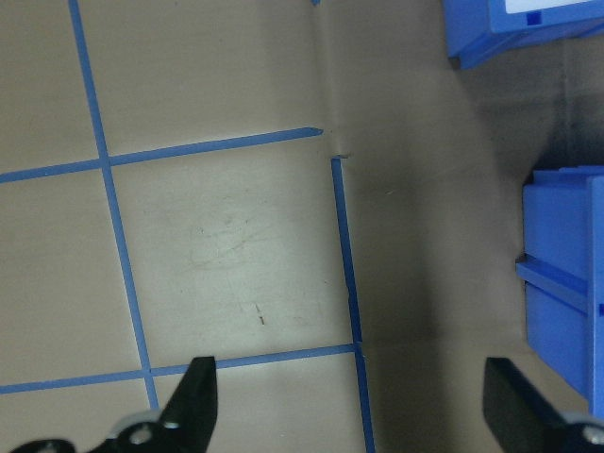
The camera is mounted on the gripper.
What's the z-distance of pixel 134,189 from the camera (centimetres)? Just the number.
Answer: 46
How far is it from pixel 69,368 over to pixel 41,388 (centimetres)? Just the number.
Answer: 4
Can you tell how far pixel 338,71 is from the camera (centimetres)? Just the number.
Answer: 44
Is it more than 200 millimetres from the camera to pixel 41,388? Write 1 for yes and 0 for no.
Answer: 1
